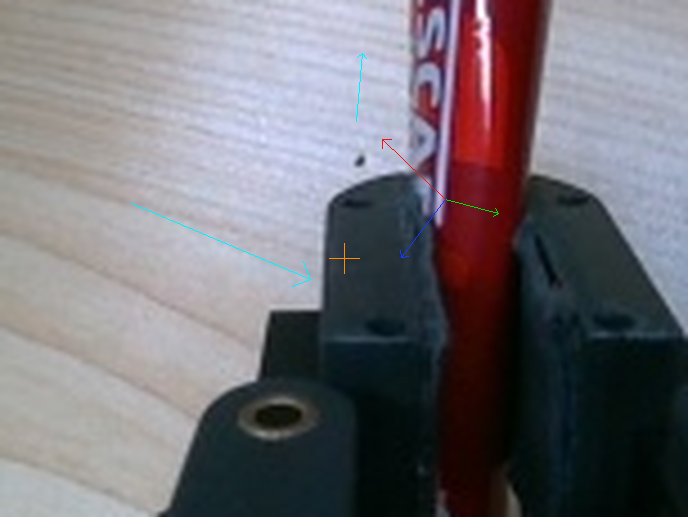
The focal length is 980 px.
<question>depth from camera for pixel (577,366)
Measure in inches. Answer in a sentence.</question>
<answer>In this image, the depth of pixel (577,366) is roughly 2.9 in.</answer>
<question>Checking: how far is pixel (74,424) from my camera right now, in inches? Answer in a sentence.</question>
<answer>Measured from the camera, pixel (74,424) is 5.7 in away.</answer>
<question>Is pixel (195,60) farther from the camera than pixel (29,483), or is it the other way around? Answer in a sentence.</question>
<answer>Comparing how far pixel (195,60) and pixel (29,483) are from the camera, the farther is pixel (195,60).</answer>
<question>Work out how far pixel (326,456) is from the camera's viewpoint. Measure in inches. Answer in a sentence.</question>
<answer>The distance from the camera to pixel (326,456) is 2.6 in.</answer>
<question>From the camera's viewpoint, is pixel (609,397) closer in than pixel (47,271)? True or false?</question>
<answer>true</answer>
